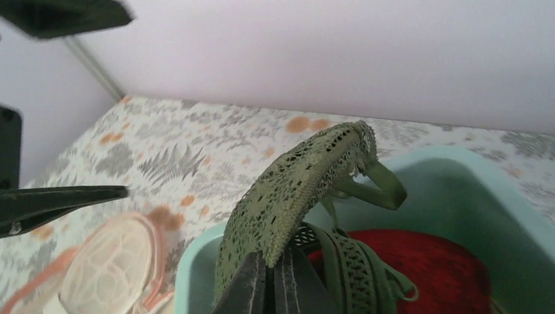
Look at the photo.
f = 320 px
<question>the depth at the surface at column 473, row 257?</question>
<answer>Estimated at 19 cm.</answer>
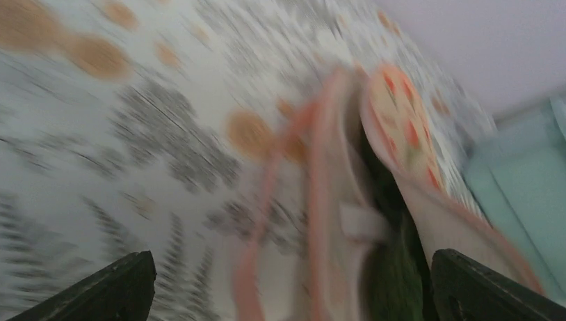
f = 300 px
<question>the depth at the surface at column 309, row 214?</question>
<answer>Estimated at 23 cm.</answer>
